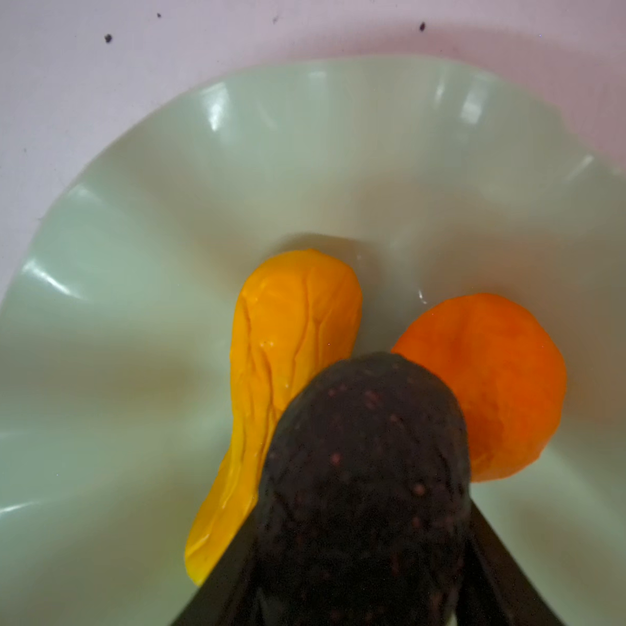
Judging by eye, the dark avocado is six centimetres from the camera.
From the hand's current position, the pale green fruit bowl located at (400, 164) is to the right.
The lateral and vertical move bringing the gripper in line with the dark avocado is zero centimetres to the right and three centimetres up.
